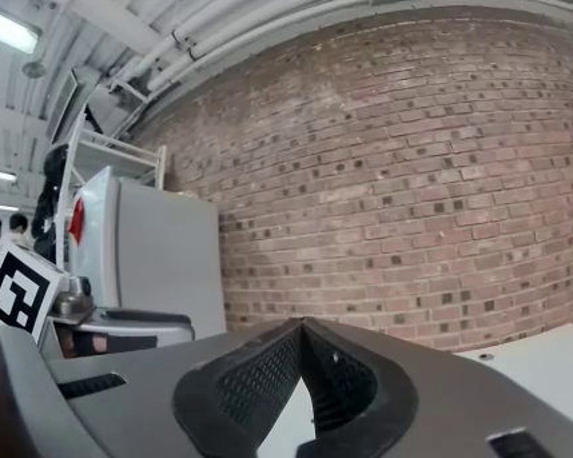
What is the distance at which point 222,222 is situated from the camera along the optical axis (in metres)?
1.070

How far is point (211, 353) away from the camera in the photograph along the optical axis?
0.071 m

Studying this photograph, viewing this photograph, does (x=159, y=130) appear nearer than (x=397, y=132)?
No

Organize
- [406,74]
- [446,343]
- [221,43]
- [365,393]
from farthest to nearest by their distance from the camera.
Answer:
[221,43]
[406,74]
[446,343]
[365,393]

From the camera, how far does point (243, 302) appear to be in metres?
0.978

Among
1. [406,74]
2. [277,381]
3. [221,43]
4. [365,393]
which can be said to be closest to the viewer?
[365,393]

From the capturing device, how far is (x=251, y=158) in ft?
3.345

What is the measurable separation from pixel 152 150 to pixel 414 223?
1931 mm

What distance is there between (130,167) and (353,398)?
5.533ft

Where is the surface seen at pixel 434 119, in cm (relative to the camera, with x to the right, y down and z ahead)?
(61.8, -46.2, 65.7)

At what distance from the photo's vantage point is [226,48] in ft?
3.218

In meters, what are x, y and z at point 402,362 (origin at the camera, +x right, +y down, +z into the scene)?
(0.042, 0.049, 0.060)

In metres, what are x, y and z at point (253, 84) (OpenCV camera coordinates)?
(-0.217, -0.885, 1.078)

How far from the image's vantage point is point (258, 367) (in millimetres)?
73

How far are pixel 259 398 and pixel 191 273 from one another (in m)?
0.836

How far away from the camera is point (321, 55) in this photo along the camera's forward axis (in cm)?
90.0

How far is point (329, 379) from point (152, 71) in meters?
2.047

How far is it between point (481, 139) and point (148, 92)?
2207mm

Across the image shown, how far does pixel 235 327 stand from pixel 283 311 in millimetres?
308

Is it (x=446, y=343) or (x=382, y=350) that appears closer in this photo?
(x=382, y=350)

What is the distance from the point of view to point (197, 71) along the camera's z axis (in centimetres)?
131.2

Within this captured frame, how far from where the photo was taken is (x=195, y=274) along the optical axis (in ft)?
2.707

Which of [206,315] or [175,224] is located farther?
[206,315]
